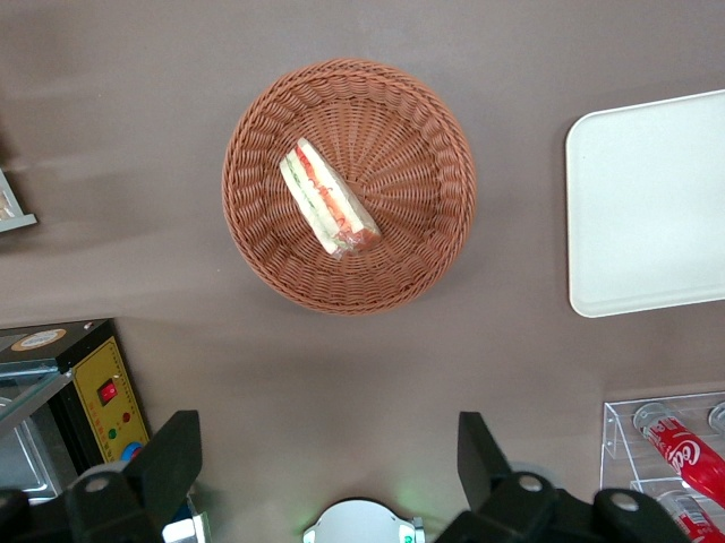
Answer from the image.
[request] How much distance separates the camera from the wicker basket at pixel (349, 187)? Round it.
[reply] 49 centimetres
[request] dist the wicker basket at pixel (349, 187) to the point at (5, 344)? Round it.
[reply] 50 centimetres
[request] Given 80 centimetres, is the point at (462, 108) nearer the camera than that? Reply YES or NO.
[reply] YES
